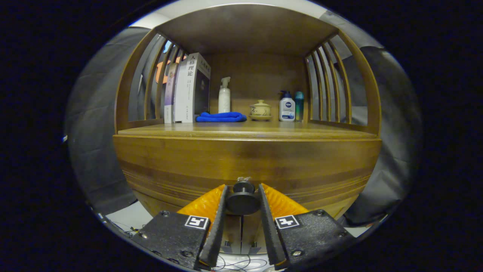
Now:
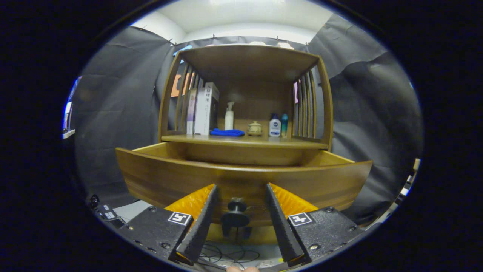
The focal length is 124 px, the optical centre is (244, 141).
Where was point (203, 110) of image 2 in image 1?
[185, 89]
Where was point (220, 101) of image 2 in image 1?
[212, 78]
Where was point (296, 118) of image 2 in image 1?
[314, 97]
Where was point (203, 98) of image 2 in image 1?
[185, 72]
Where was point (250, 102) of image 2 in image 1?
[252, 77]
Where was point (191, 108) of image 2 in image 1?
[170, 88]
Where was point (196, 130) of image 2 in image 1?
[176, 117]
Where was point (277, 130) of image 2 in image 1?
[291, 112]
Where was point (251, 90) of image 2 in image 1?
[252, 63]
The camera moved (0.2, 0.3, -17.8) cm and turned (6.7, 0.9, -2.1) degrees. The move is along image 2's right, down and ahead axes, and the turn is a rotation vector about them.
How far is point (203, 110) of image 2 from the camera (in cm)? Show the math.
Match in image 1: (185, 89)
Lens distortion: too large to triangulate
Depth ~ 49.8 cm
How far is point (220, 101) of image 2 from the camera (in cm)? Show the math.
Match in image 1: (212, 78)
Lens distortion: too large to triangulate
Depth ~ 65.4 cm
